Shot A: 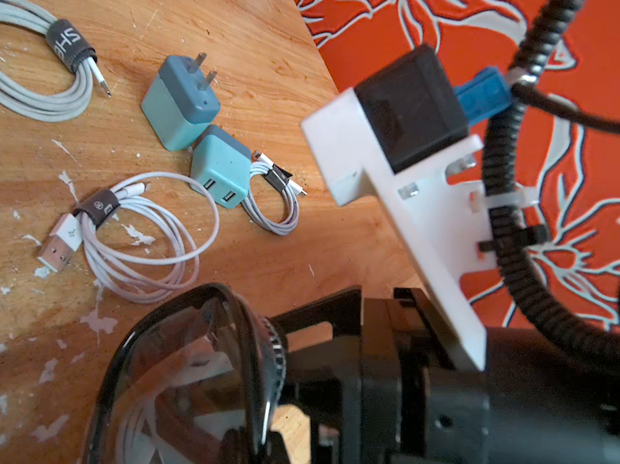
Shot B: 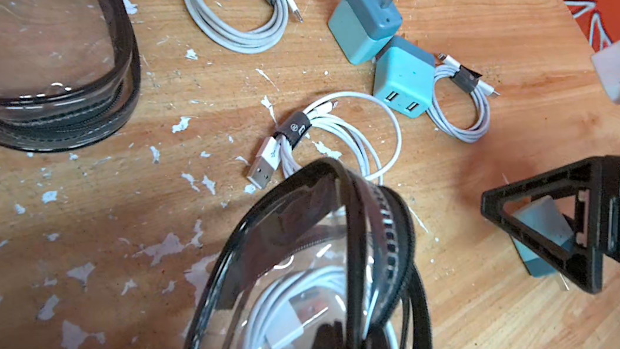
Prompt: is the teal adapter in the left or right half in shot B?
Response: right

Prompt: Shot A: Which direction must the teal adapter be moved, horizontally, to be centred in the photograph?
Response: right

